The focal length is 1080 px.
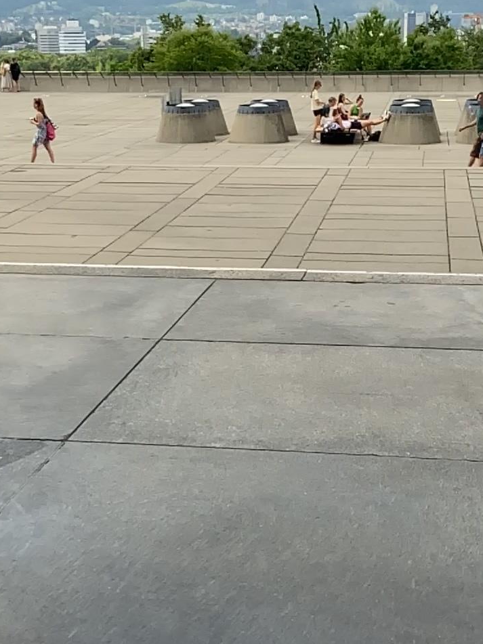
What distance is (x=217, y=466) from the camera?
11.9 ft

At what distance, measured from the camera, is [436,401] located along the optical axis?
422 centimetres

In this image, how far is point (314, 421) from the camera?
4037 millimetres

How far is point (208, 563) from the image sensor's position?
295 cm

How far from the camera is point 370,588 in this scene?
2.79 metres

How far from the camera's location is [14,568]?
9.60 ft
